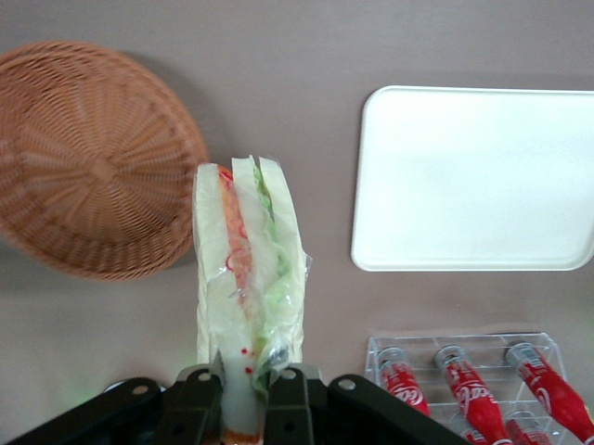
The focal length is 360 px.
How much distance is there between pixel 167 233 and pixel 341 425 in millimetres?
439

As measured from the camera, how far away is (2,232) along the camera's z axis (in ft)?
1.491

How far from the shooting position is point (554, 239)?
1.803 feet

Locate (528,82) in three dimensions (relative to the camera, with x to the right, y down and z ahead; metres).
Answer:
(0.296, -0.187, 0.462)

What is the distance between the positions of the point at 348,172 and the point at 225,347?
1.336 feet

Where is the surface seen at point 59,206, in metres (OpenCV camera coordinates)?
(-0.327, -0.029, 0.488)

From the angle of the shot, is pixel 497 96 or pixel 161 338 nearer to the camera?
pixel 497 96

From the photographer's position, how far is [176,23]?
0.423 m

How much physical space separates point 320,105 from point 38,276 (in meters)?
0.494

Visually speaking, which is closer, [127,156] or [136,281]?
[127,156]

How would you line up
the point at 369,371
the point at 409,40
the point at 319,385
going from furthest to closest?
the point at 369,371, the point at 409,40, the point at 319,385

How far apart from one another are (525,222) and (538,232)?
0.029 m

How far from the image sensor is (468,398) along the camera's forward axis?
527mm

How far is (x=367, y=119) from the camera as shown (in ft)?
1.529

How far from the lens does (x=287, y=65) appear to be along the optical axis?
0.445 m

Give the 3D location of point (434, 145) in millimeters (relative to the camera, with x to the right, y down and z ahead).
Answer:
(183, -111, 486)

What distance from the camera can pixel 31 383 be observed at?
62.7 cm

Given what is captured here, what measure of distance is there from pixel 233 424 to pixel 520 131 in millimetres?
525

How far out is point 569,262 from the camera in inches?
22.30

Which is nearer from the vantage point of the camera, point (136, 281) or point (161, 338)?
point (136, 281)

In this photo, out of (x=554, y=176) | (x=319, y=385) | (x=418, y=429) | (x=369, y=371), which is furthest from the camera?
(x=369, y=371)

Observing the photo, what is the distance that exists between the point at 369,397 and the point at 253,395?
38mm

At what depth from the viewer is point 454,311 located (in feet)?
1.962
